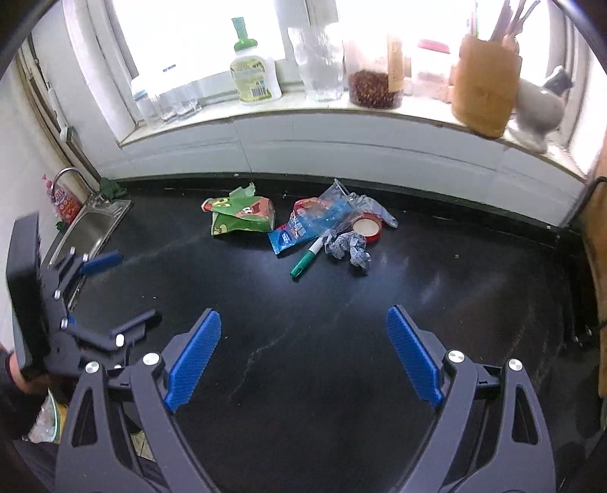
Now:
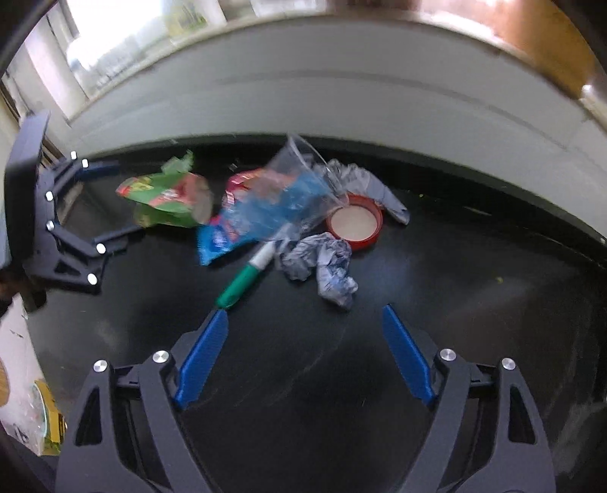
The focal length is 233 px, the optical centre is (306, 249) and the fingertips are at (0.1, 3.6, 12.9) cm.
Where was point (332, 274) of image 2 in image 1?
[357, 250]
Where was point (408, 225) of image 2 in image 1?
[397, 228]
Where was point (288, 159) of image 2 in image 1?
[329, 192]
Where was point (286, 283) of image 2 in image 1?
[329, 262]
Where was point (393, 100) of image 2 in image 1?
[385, 157]
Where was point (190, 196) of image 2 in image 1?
[263, 212]
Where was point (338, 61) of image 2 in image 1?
[356, 137]
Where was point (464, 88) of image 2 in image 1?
[423, 147]
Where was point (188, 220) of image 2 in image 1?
[266, 227]
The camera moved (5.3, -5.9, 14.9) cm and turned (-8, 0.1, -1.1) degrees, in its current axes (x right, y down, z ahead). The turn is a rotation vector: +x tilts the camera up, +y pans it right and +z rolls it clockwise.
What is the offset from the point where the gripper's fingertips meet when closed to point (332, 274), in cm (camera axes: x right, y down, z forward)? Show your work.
Same point in image 1: (357, 250)
Lens distortion: small
Without the rotation = (357, 250) rotated by (8, -0.1, 1.1) degrees = (357, 218)
Shift in y = 218 - 274 = -56 px
Pixels from centre = 218 - 249 = -31 px
Depth = (focal length * move down - pixels from centre * move ahead) / shift = (233 * (-5.9) - (-31) * 14.9) / (-56) = (-1374.7 - (-461.9)) / (-56) = -912.8 / (-56) = 16.3 cm
Right of the camera = (x - centre x) * depth / focal length = (332 - 306) * 16.3 / 233 = 1.8 cm
Down from the camera = (y - centre y) * depth / focal length = (274 - 249) * 16.3 / 233 = 1.7 cm
From the fingertips = (right, down, depth) - fingertips = (1.8, 1.7, 16.3) - (0.1, 3.6, 12.9) = (1.7, -1.9, 3.4) cm
Between the fingers? no
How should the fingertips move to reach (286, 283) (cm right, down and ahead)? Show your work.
Same point in image 1: (329, 262)
Lens distortion: small
Without the rotation = (329, 262) rotated by (8, -0.1, 1.1) degrees = (329, 230)
Shift in y = 230 - 283 = -53 px
Pixels from centre = 230 - 249 = -19 px
Depth = (focal length * move down - pixels from centre * move ahead) / shift = (233 * (-5.9) - (-19) * 14.9) / (-53) = (-1374.7 - (-283.1)) / (-53) = -1091.6 / (-53) = 20.6 cm
Right of the camera = (x - centre x) * depth / focal length = (286 - 306) * 20.6 / 233 = -1.8 cm
Down from the camera = (y - centre y) * depth / focal length = (283 - 249) * 20.6 / 233 = 3.0 cm
From the fingertips = (right, down, depth) - fingertips = (-1.8, 3.0, 20.6) - (0.1, 3.6, 12.9) = (-1.9, -0.6, 7.7) cm
Between the fingers? no
